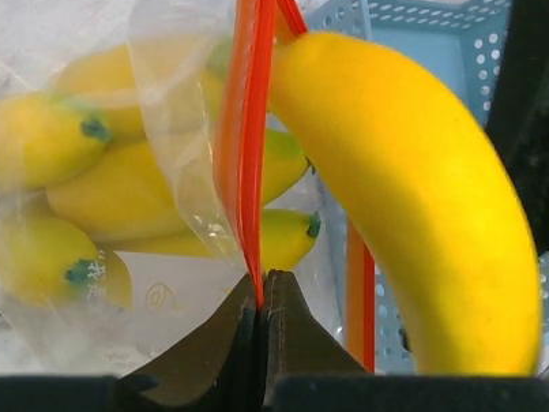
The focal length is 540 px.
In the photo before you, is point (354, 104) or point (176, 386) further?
point (354, 104)

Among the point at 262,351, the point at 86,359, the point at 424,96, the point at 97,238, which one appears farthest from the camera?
the point at 86,359

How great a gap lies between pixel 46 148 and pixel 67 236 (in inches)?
1.64

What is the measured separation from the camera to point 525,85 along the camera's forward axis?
0.16 metres

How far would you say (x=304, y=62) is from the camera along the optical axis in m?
0.12

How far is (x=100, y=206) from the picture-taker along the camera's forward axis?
0.24 metres

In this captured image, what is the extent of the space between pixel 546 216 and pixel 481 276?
0.09 meters

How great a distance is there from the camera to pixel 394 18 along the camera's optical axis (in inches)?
17.44

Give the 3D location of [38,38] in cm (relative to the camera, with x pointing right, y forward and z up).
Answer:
(-13.7, 31.5, 9.7)

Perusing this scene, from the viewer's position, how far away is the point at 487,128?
6.64 inches

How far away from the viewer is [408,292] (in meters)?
0.12

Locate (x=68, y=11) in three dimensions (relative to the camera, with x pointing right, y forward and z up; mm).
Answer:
(-123, 325, 116)

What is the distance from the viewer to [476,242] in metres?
0.11

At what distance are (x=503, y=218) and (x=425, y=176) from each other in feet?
0.07

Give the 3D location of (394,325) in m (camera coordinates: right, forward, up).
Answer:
(0.082, 0.361, -0.082)

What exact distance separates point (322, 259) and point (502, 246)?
0.978 feet

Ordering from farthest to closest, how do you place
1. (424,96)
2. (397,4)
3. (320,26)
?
(397,4)
(320,26)
(424,96)

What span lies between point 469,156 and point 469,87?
1.422 feet

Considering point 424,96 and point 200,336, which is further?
point 424,96

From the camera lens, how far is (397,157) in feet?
0.37

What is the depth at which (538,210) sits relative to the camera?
18.0cm

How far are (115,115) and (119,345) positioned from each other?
0.494 ft

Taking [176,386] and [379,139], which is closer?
[176,386]
